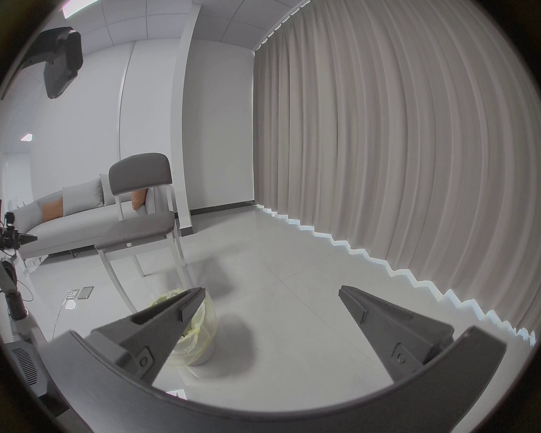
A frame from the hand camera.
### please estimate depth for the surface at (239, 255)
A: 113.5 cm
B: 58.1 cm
A

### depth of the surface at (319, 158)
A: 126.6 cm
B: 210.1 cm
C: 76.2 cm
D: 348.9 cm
A

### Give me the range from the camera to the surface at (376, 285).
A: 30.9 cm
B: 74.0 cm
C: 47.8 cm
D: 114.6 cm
B

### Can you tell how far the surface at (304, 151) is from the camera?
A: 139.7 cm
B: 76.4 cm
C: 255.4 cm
A

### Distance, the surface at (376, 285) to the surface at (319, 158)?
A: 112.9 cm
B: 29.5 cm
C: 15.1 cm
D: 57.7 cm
A

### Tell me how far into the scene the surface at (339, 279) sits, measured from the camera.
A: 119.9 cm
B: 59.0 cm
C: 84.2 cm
C

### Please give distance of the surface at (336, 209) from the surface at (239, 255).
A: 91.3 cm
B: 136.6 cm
A

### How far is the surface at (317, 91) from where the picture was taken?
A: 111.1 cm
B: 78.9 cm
A

